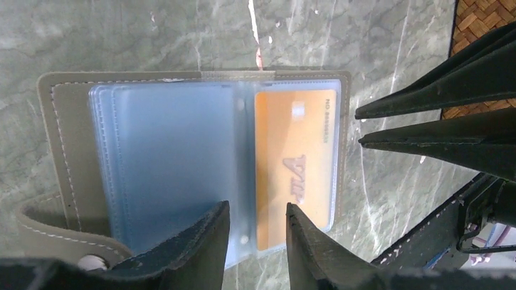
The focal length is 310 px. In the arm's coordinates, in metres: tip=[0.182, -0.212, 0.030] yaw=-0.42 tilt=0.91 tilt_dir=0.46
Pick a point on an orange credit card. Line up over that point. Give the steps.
Orange credit card: pixel (294, 113)
Going straight down, the gripper lands at: (246, 203)
Gap right in the image ≈ 0.027 m
Gap up in the image ≈ 0.044 m
Image right, in the arm's axes = (cos(yaw), sin(yaw)) = (cos(-0.42), sin(-0.42)) = (0.913, -0.408)
Image up, in the arm's axes = (-sin(yaw), cos(yaw)) = (0.408, 0.913)
Move = gap right × image right + gap up × image up = 0.027 × (0.913, -0.408) + 0.044 × (0.408, 0.913) = (0.043, 0.029) m
New position = tip + move = (0.182, -0.212) + (0.043, 0.029) = (0.225, -0.183) m
Distance to move = √(0.043² + 0.029²) = 0.052 m
Lined up before the move (within 0.02 m)? 0.052 ≥ 0.02, so no
